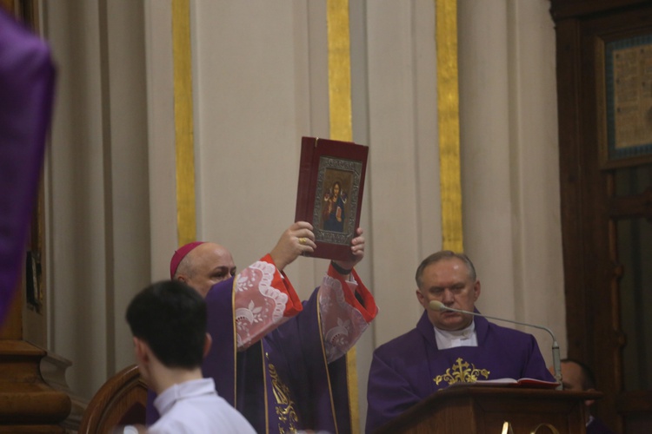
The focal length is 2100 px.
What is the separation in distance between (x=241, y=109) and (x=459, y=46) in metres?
1.85

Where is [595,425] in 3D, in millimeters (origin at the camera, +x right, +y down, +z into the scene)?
(1390, 1080, 10852)

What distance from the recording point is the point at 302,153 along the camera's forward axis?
809 cm

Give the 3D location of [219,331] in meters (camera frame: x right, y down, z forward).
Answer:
(-0.40, 0.43, 7.83)

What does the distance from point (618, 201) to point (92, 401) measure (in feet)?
15.9

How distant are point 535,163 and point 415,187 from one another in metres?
0.85

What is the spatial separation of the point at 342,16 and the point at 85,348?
240 cm

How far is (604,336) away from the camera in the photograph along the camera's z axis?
39.7ft

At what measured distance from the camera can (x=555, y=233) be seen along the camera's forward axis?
1243cm

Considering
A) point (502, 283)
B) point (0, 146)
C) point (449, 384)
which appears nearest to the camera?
point (0, 146)

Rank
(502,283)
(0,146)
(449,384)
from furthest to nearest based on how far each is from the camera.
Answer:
(502,283) → (449,384) → (0,146)

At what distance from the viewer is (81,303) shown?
11703 millimetres

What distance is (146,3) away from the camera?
11.4 m

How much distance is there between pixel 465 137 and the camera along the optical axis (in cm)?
1249

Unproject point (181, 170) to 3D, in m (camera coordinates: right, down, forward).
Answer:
(-0.77, -0.25, 11.23)

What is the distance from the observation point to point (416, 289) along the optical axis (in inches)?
461

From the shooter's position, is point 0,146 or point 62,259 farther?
point 62,259

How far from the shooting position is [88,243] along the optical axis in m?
11.8

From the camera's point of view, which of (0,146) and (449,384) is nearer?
(0,146)

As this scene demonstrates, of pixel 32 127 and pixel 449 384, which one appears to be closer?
pixel 32 127

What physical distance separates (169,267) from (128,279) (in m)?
0.55

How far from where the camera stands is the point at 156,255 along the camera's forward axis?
11016 mm

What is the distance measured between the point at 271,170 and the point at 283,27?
0.83 m
